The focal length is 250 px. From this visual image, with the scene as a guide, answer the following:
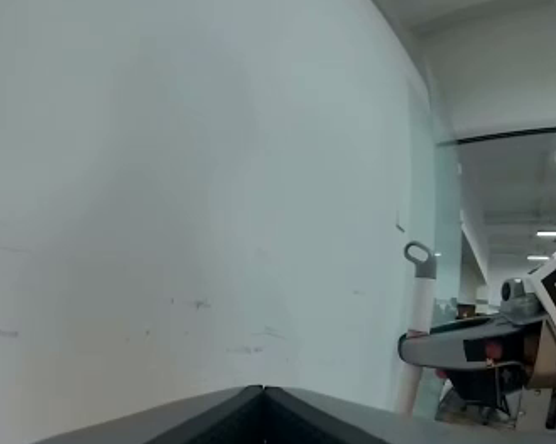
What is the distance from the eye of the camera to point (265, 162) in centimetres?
50.9

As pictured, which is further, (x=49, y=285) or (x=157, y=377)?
(x=157, y=377)

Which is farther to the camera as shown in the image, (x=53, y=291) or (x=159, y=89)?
(x=159, y=89)

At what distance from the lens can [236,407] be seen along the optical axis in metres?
0.078

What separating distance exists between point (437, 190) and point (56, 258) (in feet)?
5.104

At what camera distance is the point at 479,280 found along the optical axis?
5063mm

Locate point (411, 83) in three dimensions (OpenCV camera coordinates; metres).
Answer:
(0.745, -0.798, 1.300)

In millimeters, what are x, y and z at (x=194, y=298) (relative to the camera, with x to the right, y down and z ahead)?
(-134, 121, 380)

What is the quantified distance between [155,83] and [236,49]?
206 mm

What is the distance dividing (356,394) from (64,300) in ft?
2.737

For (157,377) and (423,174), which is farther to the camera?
(423,174)

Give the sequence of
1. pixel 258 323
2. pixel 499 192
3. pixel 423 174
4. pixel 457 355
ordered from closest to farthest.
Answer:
pixel 457 355 → pixel 258 323 → pixel 423 174 → pixel 499 192

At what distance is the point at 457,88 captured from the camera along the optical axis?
1.718 metres

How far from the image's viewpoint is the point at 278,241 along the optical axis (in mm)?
514

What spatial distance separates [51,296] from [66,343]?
0.066 meters

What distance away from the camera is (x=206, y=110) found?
427mm

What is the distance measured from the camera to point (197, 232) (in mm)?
397

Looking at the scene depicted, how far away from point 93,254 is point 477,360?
1.438 ft

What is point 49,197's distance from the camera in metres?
0.258

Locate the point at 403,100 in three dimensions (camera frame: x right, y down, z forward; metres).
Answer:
(0.601, -0.603, 1.145)

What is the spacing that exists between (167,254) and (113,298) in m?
0.100

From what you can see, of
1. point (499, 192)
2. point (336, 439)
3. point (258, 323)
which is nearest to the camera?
point (336, 439)

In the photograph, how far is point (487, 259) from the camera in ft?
16.750
